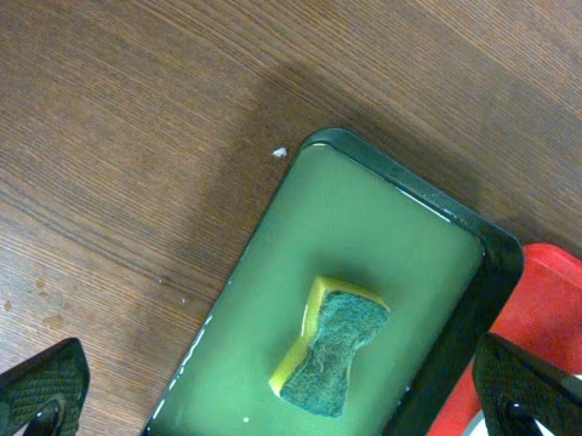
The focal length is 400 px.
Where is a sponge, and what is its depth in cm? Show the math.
Position in the image: (346, 313)
Edge pixels: (302, 409), (356, 287)
Size in the image = √((356 − 302)² + (409 − 287)²) = 133 px
Real size ≈ 9.5 cm
Depth = focal length × real size / size in the image = 400 × 9.5 / 133 = 28.6 cm
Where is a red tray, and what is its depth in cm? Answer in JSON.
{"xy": [575, 319], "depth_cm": 34.2}
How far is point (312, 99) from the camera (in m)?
0.284
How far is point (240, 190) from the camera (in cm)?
28.3
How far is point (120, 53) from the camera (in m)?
0.260
